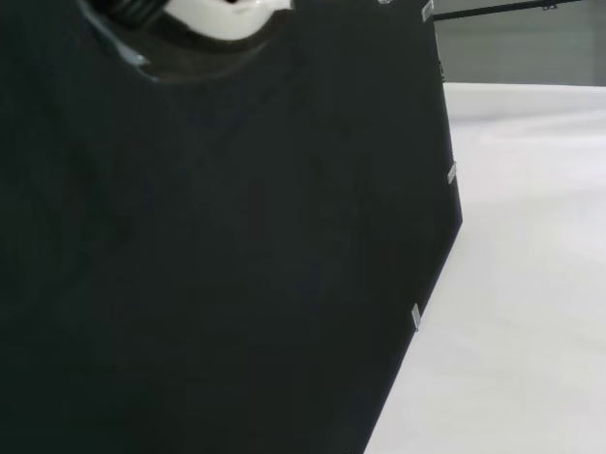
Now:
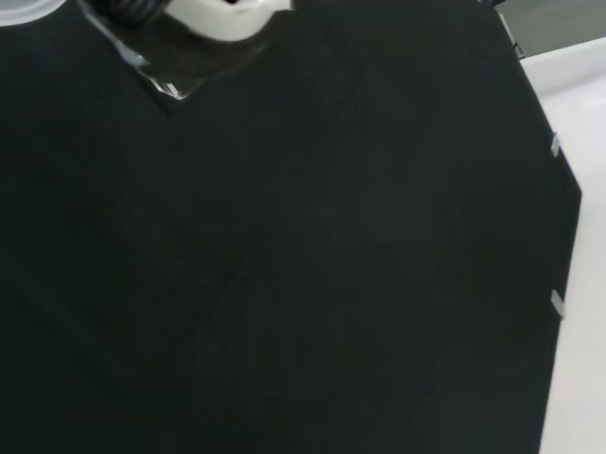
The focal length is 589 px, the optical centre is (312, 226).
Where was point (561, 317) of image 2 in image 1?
[416, 329]
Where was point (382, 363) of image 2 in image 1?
[251, 342]
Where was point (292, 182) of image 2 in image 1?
[210, 149]
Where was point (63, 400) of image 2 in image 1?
out of view
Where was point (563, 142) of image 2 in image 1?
[459, 172]
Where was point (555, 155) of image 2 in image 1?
[449, 182]
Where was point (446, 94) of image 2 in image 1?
[373, 100]
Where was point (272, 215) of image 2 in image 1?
[183, 177]
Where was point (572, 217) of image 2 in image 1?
[448, 241]
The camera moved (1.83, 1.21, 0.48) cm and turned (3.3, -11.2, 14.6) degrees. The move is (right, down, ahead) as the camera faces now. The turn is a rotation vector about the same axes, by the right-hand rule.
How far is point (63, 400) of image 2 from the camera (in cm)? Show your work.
Match in image 1: out of view, so can't triangulate
Depth by eye: about 31.5 cm
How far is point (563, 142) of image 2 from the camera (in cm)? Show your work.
Match in image 1: (459, 172)
Lens distortion: small
With the camera's turn undone = (459, 172) rotated by (-3.3, 11.2, -14.6) degrees = (571, 151)
Disparity in y = 151 - 142 = 9 px, too small to triangulate
Depth by eye: about 112.4 cm
